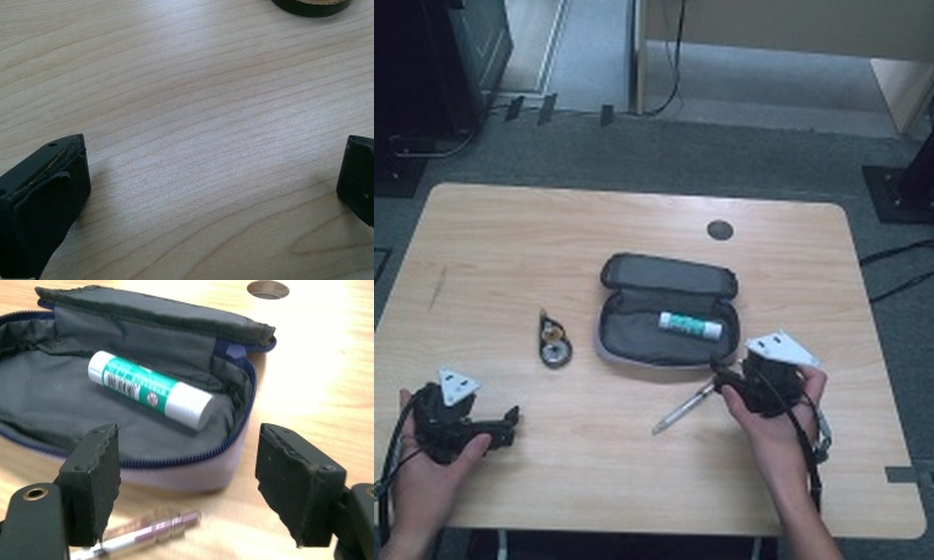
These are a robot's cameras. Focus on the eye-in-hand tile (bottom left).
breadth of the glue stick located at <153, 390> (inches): 0.9
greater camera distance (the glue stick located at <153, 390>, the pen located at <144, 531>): glue stick
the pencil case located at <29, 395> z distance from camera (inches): 8.2
